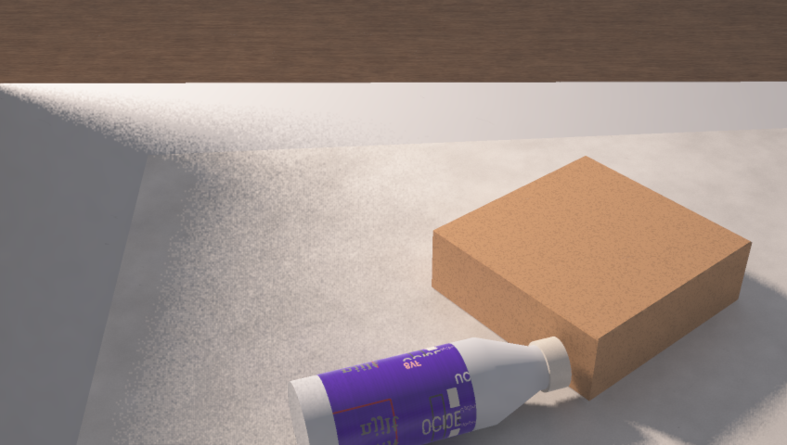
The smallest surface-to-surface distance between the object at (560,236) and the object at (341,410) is 0.2 in.
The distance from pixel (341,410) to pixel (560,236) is 7.9 in.
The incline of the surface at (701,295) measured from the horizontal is 90°.
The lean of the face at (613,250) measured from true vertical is 90°.
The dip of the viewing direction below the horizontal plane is 35°.
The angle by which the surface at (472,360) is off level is 14°.
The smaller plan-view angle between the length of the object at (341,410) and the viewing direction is 71°.
